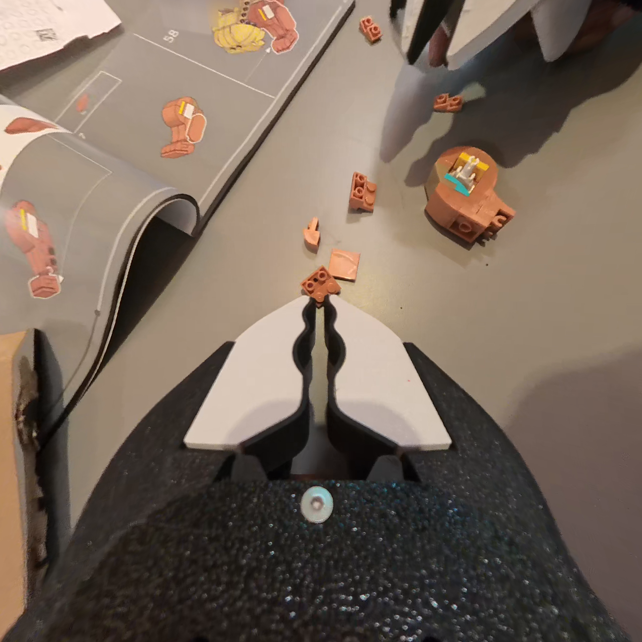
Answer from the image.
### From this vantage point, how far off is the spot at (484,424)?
I'd estimate 68 mm.

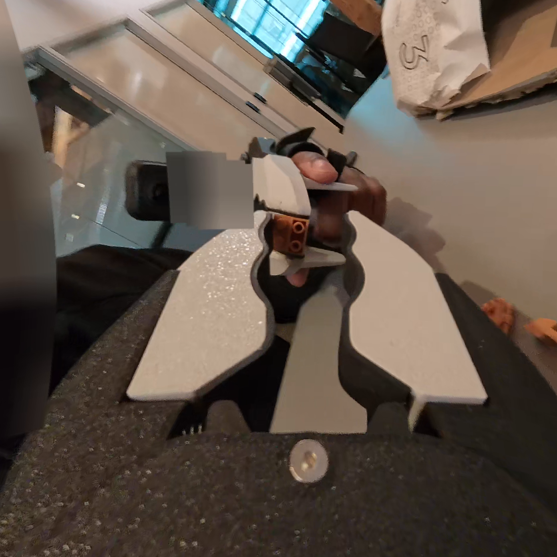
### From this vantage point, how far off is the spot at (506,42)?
I'd estimate 256 mm.

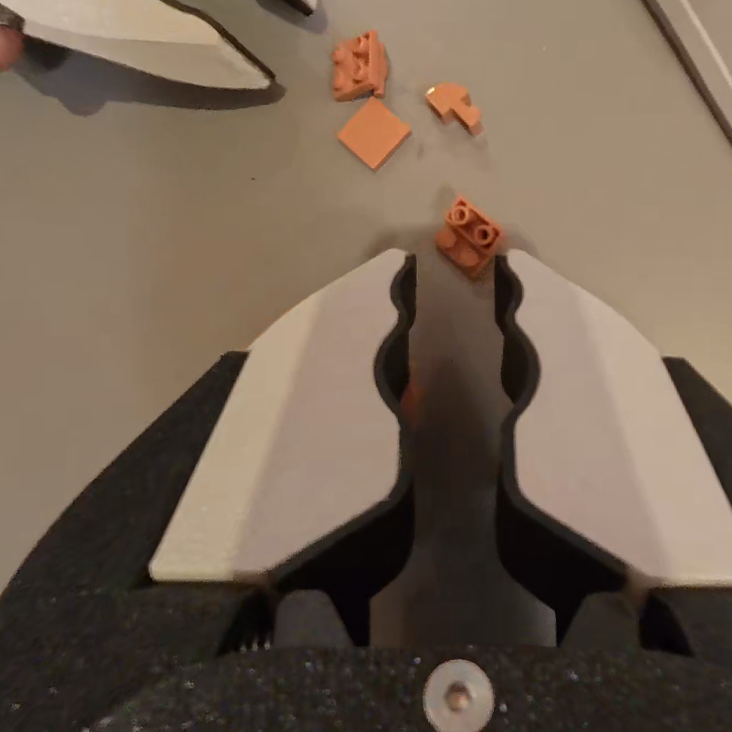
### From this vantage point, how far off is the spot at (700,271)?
I'd estimate 136 mm.

